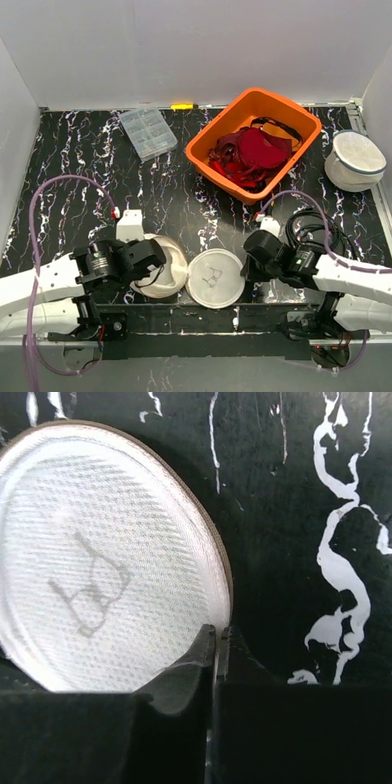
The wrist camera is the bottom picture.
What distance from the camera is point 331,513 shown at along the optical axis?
130mm

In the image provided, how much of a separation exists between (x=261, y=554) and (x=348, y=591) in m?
0.039

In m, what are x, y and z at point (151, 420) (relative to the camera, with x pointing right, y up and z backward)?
(-0.018, 0.069, -0.150)

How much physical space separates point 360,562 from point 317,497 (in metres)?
0.030

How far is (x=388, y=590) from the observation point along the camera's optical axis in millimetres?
130

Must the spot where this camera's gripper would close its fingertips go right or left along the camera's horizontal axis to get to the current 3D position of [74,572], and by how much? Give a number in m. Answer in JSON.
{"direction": "left", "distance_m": 0.072}

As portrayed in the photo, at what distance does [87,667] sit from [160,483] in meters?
0.117

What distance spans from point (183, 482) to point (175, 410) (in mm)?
28

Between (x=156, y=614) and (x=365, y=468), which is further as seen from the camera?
(x=156, y=614)

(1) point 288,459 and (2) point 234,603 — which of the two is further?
(2) point 234,603

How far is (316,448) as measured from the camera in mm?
125

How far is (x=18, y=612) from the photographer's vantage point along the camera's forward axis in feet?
0.716

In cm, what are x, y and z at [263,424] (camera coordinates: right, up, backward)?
(2.5, 6.1, -13.1)

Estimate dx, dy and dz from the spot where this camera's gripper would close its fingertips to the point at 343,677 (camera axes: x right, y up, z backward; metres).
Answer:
(0.055, -0.021, -0.002)

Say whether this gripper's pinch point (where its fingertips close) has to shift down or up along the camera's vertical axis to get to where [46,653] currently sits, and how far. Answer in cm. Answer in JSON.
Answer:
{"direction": "down", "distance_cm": 2.0}

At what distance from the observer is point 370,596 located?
0.134m

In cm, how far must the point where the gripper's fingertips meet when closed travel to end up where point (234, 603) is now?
1.9

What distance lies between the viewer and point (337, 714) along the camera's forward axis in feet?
0.101

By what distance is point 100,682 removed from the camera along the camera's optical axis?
21.0 cm

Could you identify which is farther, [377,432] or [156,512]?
[156,512]

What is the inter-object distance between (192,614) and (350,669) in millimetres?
76

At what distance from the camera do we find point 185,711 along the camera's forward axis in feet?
0.166

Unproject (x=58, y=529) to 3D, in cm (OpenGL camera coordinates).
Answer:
(-6.8, 2.9, -18.6)

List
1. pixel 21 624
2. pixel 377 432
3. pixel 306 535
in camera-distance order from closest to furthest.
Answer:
pixel 377 432
pixel 306 535
pixel 21 624

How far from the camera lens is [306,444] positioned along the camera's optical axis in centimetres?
12.6

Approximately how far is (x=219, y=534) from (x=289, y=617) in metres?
0.047

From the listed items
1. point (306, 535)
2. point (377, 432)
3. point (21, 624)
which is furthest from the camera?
point (21, 624)
